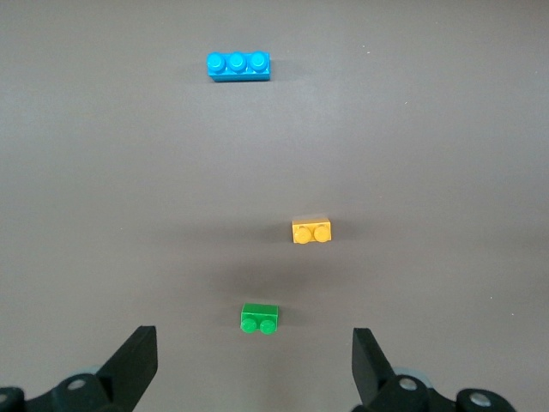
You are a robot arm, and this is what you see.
Exceeds 10 cm in width: the green brick? Write 1 for yes and 0 for no.
0

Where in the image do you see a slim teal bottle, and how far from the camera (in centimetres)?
There isn't a slim teal bottle in this view.

